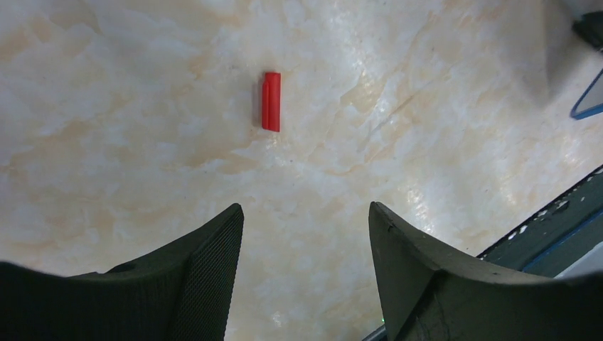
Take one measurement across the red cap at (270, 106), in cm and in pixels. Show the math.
Real size ≈ 4.0 cm
Edge pixels: (270, 130), (271, 72)
Size in pixels = sqrt((271 - 270)^2 + (130 - 72)^2) = 58 px
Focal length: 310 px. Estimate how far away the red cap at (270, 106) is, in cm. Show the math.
Distance = focal length * real size / size in pixels = 310 * 4.0 / 58 = 21.4 cm
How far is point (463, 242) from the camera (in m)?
0.339
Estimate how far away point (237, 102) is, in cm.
21.4
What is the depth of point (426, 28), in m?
0.241
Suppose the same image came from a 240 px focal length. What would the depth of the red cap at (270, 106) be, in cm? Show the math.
Distance = focal length * real size / size in pixels = 240 * 4.0 / 58 = 16.6 cm
